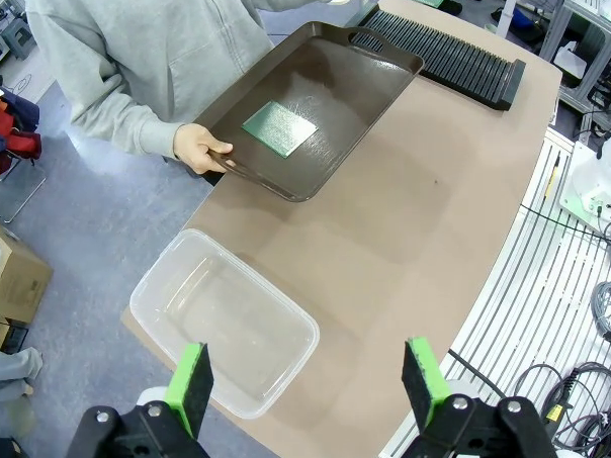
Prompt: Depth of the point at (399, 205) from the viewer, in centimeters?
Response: 73

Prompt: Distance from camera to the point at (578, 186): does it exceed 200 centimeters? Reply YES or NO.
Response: NO

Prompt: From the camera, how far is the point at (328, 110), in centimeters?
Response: 62

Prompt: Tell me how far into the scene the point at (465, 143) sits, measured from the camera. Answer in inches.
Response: 30

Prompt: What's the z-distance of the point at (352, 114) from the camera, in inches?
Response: 24

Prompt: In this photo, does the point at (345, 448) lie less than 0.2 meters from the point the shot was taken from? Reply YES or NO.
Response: NO

